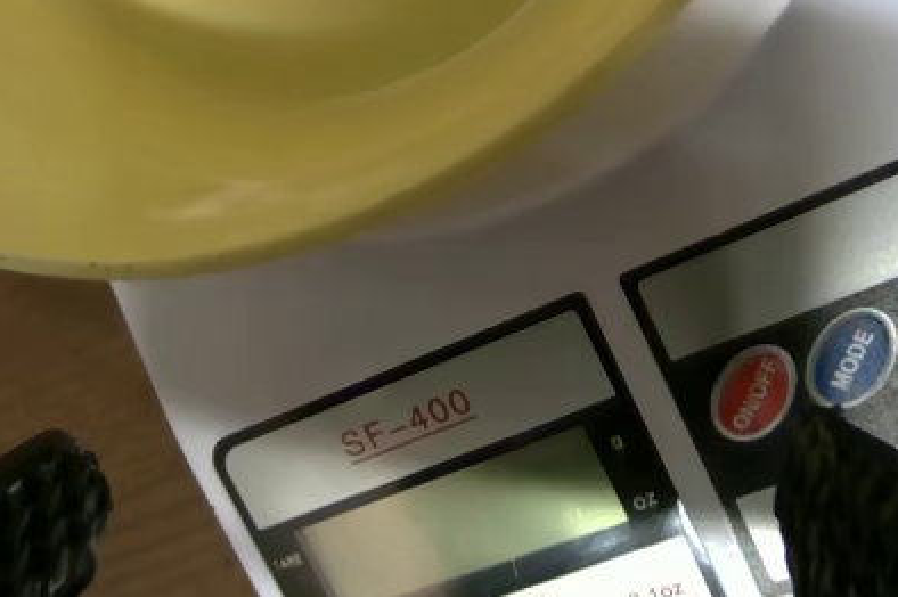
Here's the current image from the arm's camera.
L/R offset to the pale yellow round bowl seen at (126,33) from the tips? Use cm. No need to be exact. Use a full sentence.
To be in line with the pale yellow round bowl seen at (126,33), the fingertips should slide 4 cm left.
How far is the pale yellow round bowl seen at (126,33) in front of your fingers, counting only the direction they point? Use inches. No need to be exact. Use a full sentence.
For the fingertips to be even with the pale yellow round bowl seen at (126,33), the arm must advance 1 in.
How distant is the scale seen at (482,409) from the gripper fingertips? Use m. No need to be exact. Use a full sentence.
The gap between the jaw tips and the scale seen at (482,409) is about 0.02 m.
